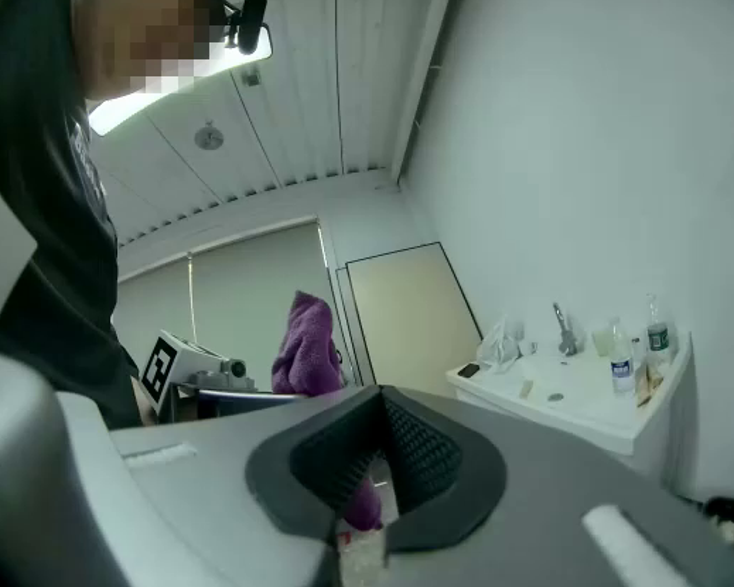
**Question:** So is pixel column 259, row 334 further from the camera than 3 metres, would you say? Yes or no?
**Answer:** No

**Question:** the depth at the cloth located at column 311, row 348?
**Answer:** 0.16 metres

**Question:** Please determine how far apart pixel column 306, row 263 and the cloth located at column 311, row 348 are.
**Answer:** 2.44 metres

